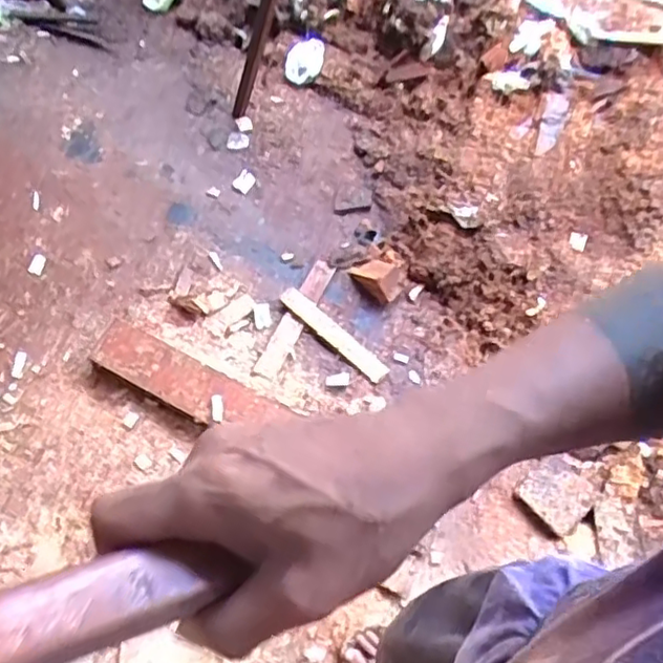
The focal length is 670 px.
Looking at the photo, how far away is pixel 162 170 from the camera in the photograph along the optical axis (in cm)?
171.7

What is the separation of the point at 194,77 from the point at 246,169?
427 millimetres

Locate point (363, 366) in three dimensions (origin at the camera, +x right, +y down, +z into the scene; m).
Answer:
(0.071, 0.078, 1.473)

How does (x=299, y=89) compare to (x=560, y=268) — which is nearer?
(x=560, y=268)

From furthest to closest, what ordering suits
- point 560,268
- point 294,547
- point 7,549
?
point 560,268
point 7,549
point 294,547

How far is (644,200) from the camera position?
1389mm

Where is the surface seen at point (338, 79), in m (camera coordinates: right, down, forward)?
(0.019, -0.701, 1.848)

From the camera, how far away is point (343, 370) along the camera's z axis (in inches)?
57.71

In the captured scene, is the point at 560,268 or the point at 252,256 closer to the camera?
the point at 560,268

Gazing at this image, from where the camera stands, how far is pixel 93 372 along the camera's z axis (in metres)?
1.443

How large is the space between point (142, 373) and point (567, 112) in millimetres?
1092

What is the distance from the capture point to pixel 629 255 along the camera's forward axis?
1401 millimetres

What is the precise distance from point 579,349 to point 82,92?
192.2 cm

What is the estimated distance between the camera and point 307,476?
0.239 metres

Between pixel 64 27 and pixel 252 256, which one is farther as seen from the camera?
pixel 64 27

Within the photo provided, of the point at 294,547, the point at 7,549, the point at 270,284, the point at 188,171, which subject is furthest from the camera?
the point at 188,171

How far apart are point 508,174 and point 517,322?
0.336 metres

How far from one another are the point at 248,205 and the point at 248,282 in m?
0.265

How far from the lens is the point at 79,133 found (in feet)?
5.823

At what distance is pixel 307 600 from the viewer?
0.763ft

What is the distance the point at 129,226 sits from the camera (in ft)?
5.313

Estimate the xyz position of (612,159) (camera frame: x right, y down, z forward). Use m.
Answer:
(0.600, -0.367, 1.422)

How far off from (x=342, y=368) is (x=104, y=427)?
1.699 ft
